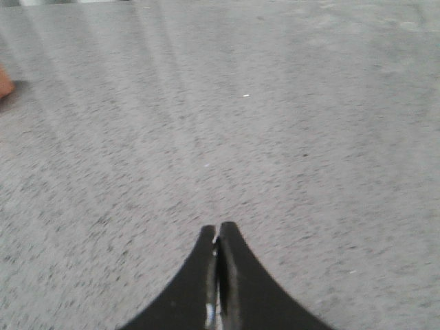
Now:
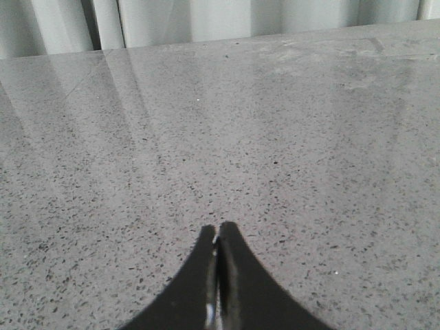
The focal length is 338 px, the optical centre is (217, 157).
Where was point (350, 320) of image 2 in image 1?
[360, 315]
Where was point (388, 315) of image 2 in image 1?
[391, 314]
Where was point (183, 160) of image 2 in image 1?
[219, 144]
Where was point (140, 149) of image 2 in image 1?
[178, 128]
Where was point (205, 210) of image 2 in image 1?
[239, 199]
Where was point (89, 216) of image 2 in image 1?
[138, 196]
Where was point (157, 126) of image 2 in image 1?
[193, 102]
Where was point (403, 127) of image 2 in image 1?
[434, 125]
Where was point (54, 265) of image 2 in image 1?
[113, 238]
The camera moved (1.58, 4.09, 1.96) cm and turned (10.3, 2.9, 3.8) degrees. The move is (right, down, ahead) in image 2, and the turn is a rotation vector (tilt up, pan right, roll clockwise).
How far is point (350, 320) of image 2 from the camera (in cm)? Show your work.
Same point in image 1: (360, 315)
Lens distortion: small
With the camera's turn undone = (360, 315) rotated by (-10.3, -2.9, -3.8) degrees = (367, 381)
Parallax in y = 381 − 320 = 61 px
Pixels from centre = 381 − 157 = 224 px
Depth = (focal length × move down − pixels from centre × move ahead) / parallax = (338 × 4.09 − 224 × 1.96) / 61 = (1382.42 − 439.04) / 61 = 943.38 / 61 = 15.5 cm
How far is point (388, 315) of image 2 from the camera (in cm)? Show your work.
Same point in image 1: (391, 314)
Lens distortion: small
With the camera's turn undone = (391, 314) rotated by (-10.3, -2.9, -3.8) degrees = (399, 377)
Parallax in y = 377 − 315 = 62 px
Pixels from centre = 377 − 157 = 220 px
Depth = (focal length × move down − pixels from centre × move ahead) / parallax = (338 × 4.09 − 220 × 1.96) / 62 = (1382.42 − 431.2) / 62 = 951.22 / 62 = 15.3 cm
